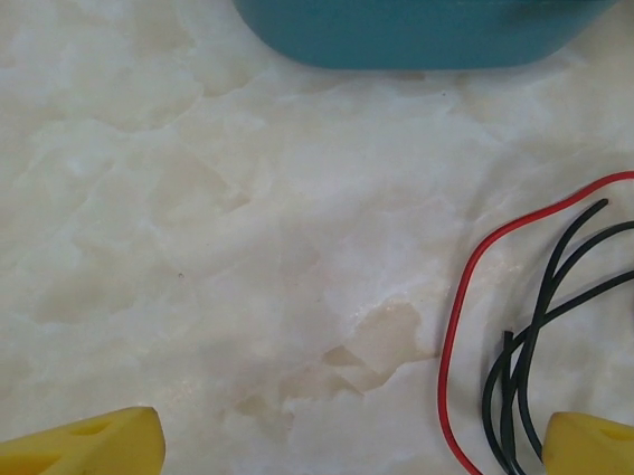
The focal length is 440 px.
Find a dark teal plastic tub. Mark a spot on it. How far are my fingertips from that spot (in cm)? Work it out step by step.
Where the fingertips would meet: pixel (354, 432), depth ≈ 9.4 cm
Dark teal plastic tub: pixel (333, 34), depth ≈ 13.5 cm
Ahead = object depth − fingertip depth = 13.5 − 9.4 = 4.1 cm
Right of the fingertips ≈ -0.6 cm
Down from the fingertips ≈ -10.8 cm
Total distance = √(ahead² + right² + down²) = √(4.1² + (-0.6)² + (-10.8)²) = 11.6 cm
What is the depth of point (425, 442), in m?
0.166
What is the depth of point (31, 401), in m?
0.155
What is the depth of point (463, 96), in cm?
17.8
